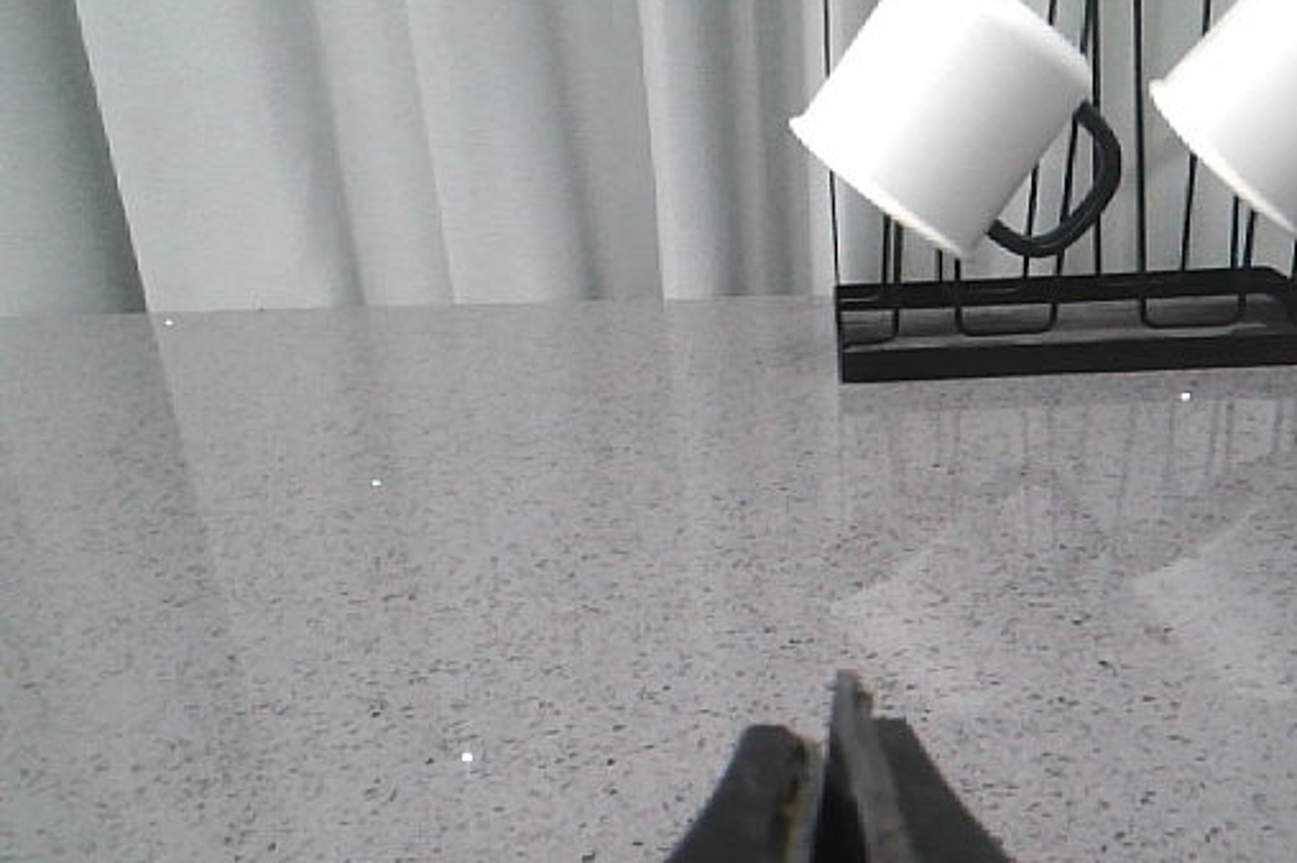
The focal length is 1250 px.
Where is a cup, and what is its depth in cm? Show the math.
Location: (956, 85)
Edge pixels: (855, 35), (1099, 212)
Size in pixels = √((1099 - 855)² + (212 - 35)²) = 301 px
True size ≈ 12.4 cm
Distance = focal length · true size / size in pixels = 1250 · 12.4 / 301 = 51.5 cm
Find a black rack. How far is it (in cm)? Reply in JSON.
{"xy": [1150, 302], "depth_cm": 65.6}
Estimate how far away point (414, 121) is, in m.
0.673
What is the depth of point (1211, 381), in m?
0.531
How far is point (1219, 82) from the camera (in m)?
0.489
